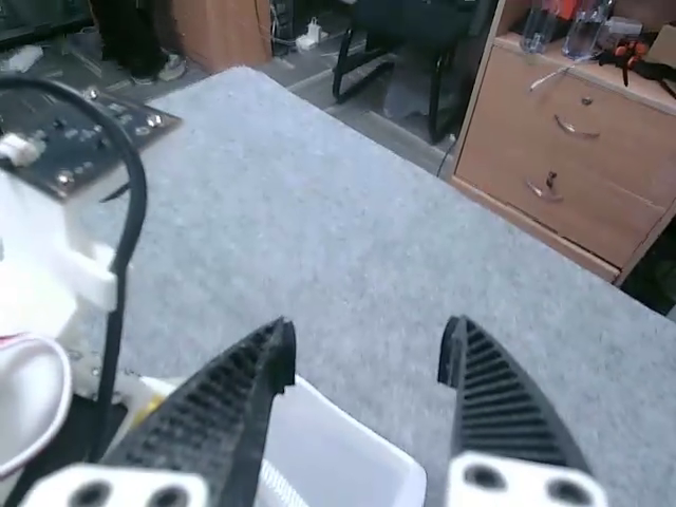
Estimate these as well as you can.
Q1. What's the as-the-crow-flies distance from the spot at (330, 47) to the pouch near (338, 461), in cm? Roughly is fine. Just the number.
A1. 196

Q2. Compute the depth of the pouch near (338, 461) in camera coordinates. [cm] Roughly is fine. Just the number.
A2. 34

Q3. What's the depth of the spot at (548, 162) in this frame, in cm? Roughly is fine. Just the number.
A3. 111

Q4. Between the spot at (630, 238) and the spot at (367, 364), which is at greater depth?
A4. spot at (630, 238)

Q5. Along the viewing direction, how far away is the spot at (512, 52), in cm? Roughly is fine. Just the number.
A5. 104

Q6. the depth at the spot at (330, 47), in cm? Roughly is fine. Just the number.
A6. 203

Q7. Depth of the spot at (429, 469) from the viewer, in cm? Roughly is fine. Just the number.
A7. 34

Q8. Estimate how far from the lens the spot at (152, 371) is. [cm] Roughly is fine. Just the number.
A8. 38

